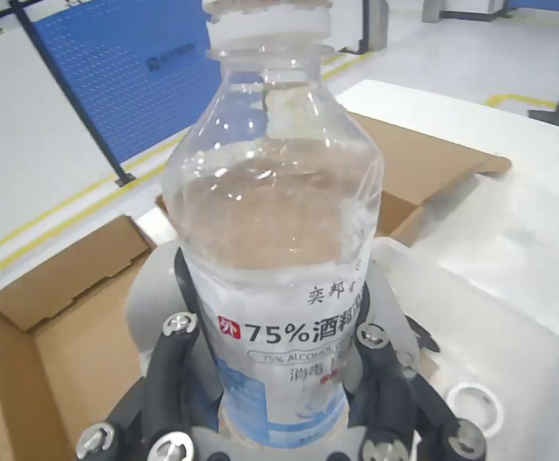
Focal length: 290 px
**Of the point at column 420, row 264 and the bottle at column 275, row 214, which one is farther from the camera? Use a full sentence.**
Between the bottle at column 275, row 214 and the point at column 420, row 264, the one lying at greater depth is the point at column 420, row 264.

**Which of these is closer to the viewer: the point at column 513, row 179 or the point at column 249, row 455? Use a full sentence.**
The nearer to the camera, of the point at column 513, row 179 and the point at column 249, row 455, is the point at column 249, row 455.

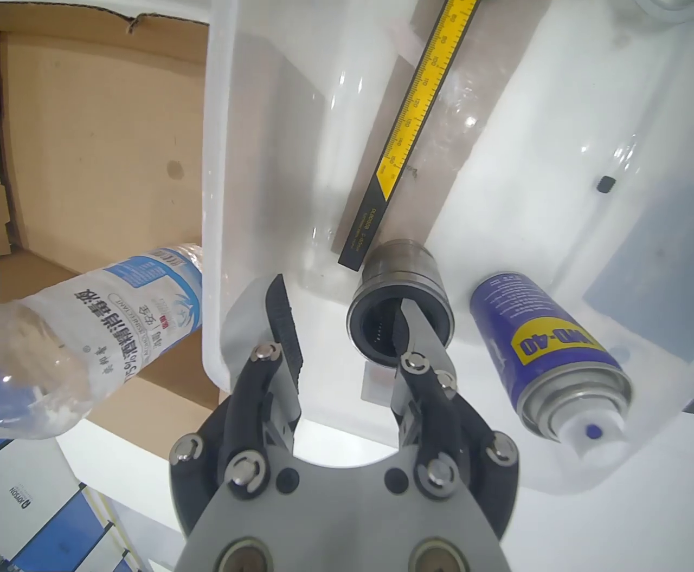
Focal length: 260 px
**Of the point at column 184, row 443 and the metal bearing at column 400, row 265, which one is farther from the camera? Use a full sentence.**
Between the metal bearing at column 400, row 265 and the point at column 184, row 443, the one lying at greater depth is the metal bearing at column 400, row 265.

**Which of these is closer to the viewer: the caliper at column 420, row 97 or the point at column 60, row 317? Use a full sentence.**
The nearer to the camera, of the caliper at column 420, row 97 and the point at column 60, row 317, is the point at column 60, row 317.

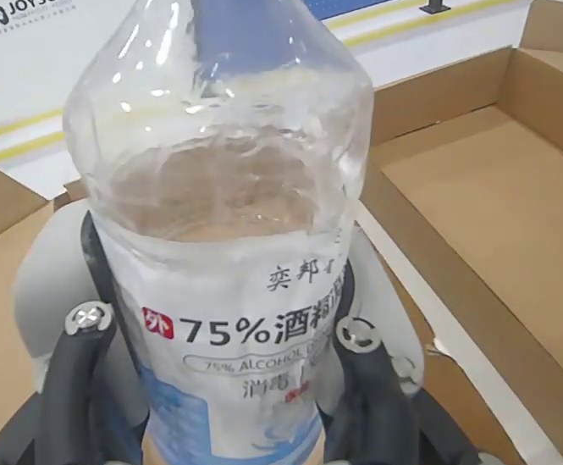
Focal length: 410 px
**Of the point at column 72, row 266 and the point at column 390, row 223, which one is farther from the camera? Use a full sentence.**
Between the point at column 390, row 223 and the point at column 72, row 266, the one lying at greater depth is the point at column 390, row 223.

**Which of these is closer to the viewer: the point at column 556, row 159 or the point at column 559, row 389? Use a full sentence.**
The nearer to the camera, of the point at column 556, row 159 and the point at column 559, row 389, is the point at column 559, row 389.

